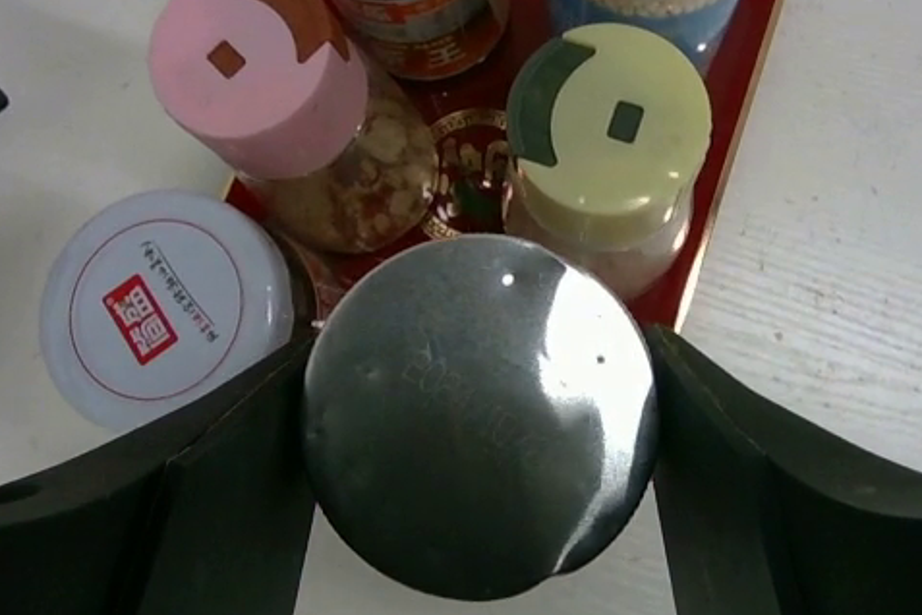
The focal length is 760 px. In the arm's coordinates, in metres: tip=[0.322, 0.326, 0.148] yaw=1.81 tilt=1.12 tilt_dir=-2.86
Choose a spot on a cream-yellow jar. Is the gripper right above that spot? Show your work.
Cream-yellow jar: pixel (611, 124)
Going straight down, the gripper lands at: (486, 347)
Error right in the image ≈ 0.027 m
Error up in the image ≈ 0.051 m
Image right, in the arm's axes = (cos(yaw), sin(yaw)) = (cos(1.81), sin(1.81)) = (-0.237, 0.972)
Image up, in the arm's axes = (-sin(yaw), cos(yaw)) = (-0.972, -0.237)
Move = error right · image right + error up · image up = 0.027 · (-0.237, 0.972) + 0.051 · (-0.972, -0.237) = (-0.056, 0.014) m
New position = tip + move = (0.322, 0.326) + (-0.056, 0.014) = (0.266, 0.340) m
Distance to move = √((-0.056)² + 0.014²) = 0.058 m
Lined up (within 0.02 m)? 0.058 ≥ 0.02, so no
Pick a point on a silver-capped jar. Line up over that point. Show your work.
Silver-capped jar: pixel (468, 453)
Going straight down, the gripper lands at: (486, 347)
Error right in the image ≈ 0.002 m
Error up in the image ≈ -0.020 m
Image right, in the arm's axes = (cos(yaw), sin(yaw)) = (cos(1.81), sin(1.81)) = (-0.237, 0.972)
Image up, in the arm's axes = (-sin(yaw), cos(yaw)) = (-0.972, -0.237)
Move = error right · image right + error up · image up = 0.002 · (-0.237, 0.972) + (-0.020) · (-0.972, -0.237) = (0.019, 0.007) m
New position = tip + move = (0.322, 0.326) + (0.019, 0.007) = (0.341, 0.333) m
Distance to move = √(0.019² + 0.007²) = 0.02025 m
Lined up already (within 0.02 m)? 0.02025 ≥ 0.02, so no
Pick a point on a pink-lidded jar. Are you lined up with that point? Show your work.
Pink-lidded jar: pixel (258, 68)
Going straight down, the gripper lands at: (486, 347)
Error right in the image ≈ -0.055 m
Error up in the image ≈ 0.068 m
Image right, in the arm's axes = (cos(yaw), sin(yaw)) = (cos(1.81), sin(1.81)) = (-0.237, 0.972)
Image up, in the arm's axes = (-sin(yaw), cos(yaw)) = (-0.972, -0.237)
Move = error right · image right + error up · image up = -0.055 · (-0.237, 0.972) + 0.068 · (-0.972, -0.237) = (-0.053, -0.070) m
New position = tip + move = (0.322, 0.326) + (-0.053, -0.070) = (0.269, 0.256) m
Distance to move = √((-0.053)² + (-0.070)²) = 0.088 m
Lined up (within 0.02 m)? 0.088 ≥ 0.02, so no
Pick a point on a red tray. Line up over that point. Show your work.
Red tray: pixel (747, 29)
Going straight down, the gripper lands at: (486, 347)
Error right in the image ≈ 0.082 m
Error up in the image ≈ 0.127 m
Image right, in the arm's axes = (cos(yaw), sin(yaw)) = (cos(1.81), sin(1.81)) = (-0.237, 0.972)
Image up, in the arm's axes = (-sin(yaw), cos(yaw)) = (-0.972, -0.237)
Move = error right · image right + error up · image up = 0.082 · (-0.237, 0.972) + 0.127 · (-0.972, -0.237) = (-0.143, 0.050) m
New position = tip + move = (0.322, 0.326) + (-0.143, 0.050) = (0.179, 0.376) m
Distance to move = √((-0.143)² + 0.050²) = 0.151 m
Lined up already (within 0.02 m)? 0.151 ≥ 0.02, so no
